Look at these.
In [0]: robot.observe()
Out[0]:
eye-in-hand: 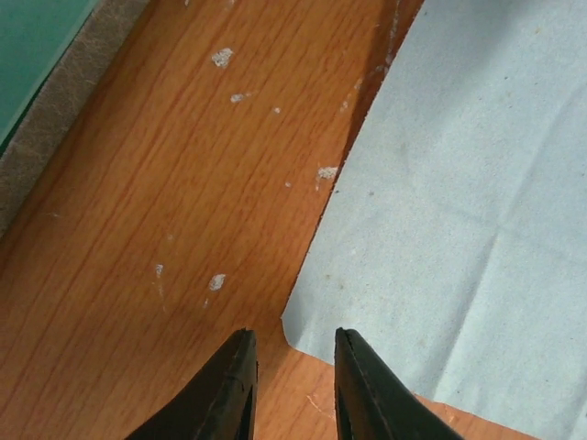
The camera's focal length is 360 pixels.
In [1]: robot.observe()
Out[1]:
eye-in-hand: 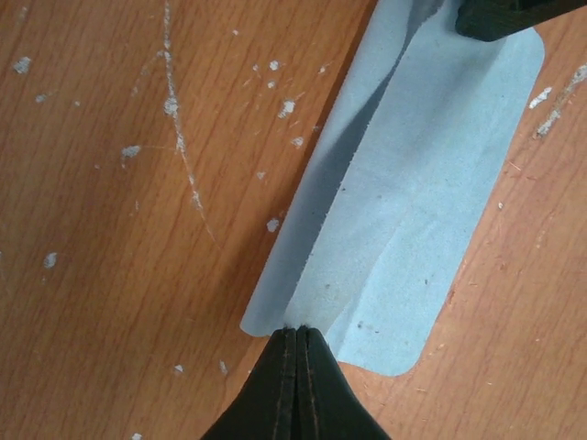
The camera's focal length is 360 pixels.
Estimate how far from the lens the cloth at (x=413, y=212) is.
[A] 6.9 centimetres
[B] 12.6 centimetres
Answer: B
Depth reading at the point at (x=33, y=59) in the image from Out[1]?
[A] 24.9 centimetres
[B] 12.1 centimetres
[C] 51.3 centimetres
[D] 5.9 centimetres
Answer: B
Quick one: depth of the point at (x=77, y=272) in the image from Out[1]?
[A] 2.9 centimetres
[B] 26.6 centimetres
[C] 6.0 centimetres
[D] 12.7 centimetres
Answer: D
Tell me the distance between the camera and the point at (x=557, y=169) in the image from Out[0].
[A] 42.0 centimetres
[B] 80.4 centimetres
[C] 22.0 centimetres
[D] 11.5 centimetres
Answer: D
